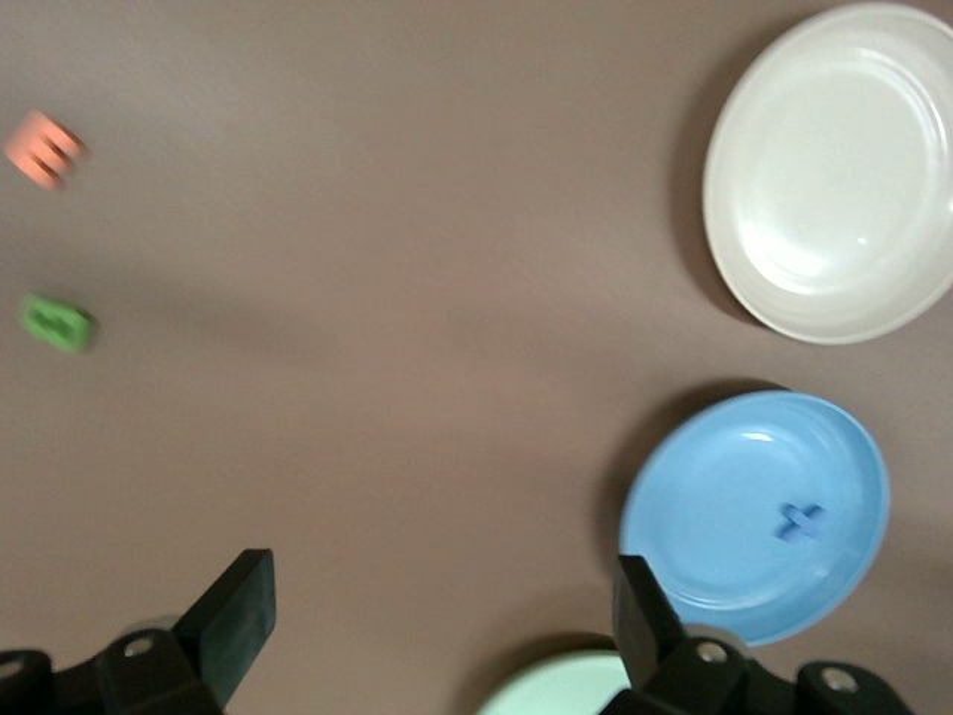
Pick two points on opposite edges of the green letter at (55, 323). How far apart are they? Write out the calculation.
Physical span ≈ 2.5 cm
Edges: (47, 341), (66, 303)
Span in the image = √((66 - 47)² + (341 - 303)²) = 42 px
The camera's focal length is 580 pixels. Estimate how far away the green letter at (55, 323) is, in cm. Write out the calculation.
Depth = focal length · physical span / span in the image = 580 · 2.5 / 42 = 34.5 cm
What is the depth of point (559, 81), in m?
0.341
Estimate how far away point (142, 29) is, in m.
0.309
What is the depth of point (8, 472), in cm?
35.6
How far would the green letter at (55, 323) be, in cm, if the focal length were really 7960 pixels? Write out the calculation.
Depth = focal length · physical span / span in the image = 7960 · 2.5 / 42 = 473.8 cm
